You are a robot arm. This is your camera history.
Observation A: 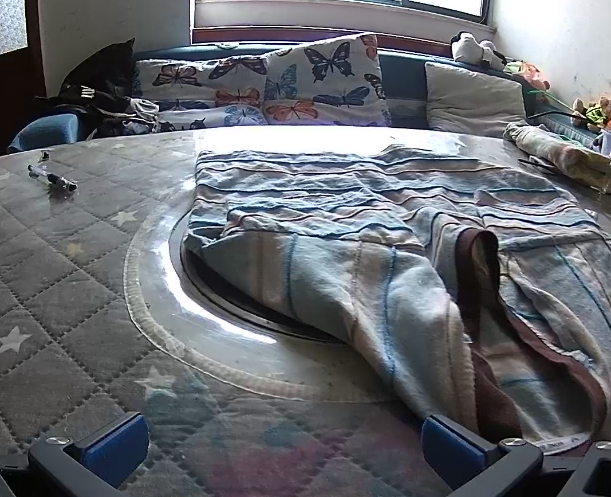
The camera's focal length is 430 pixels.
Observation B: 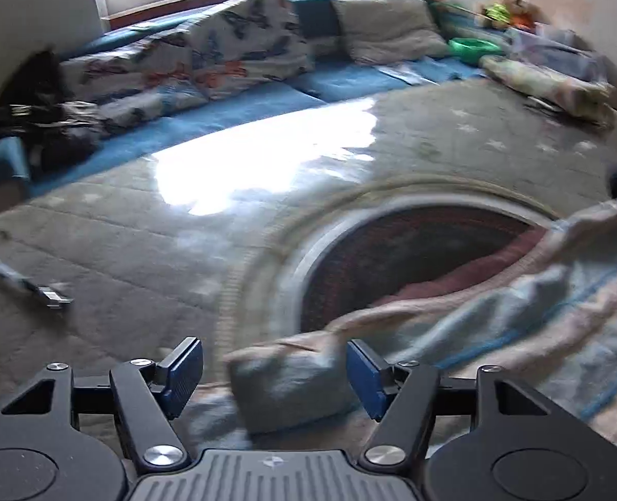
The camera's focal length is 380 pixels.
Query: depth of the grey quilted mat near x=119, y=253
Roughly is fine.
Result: 11 inches
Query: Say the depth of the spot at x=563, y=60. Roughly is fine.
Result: 51 inches
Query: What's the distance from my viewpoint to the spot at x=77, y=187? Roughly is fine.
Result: 14 inches
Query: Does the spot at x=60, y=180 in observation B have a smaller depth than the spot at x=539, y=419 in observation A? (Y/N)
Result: N
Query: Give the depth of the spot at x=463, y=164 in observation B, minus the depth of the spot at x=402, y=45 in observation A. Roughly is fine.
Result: -78 inches
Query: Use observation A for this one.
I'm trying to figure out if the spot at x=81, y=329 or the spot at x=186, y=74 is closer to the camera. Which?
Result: The spot at x=81, y=329
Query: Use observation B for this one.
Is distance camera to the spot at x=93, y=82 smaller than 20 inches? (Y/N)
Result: N
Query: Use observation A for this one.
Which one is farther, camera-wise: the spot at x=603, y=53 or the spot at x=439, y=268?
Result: The spot at x=603, y=53
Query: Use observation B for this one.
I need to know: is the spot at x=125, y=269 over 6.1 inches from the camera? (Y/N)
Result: Y
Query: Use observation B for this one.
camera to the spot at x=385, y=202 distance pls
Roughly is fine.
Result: 12 inches
